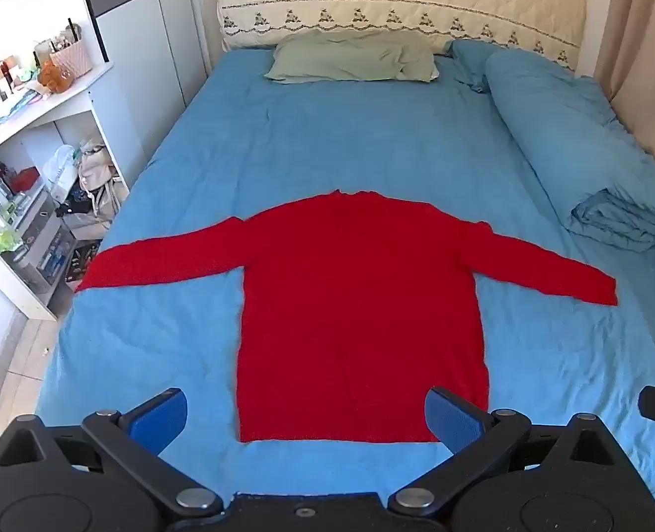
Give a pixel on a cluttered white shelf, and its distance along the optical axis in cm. (12, 171), 93 cm
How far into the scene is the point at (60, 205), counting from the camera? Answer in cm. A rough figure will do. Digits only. 108
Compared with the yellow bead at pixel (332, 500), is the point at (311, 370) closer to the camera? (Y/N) Not in frame
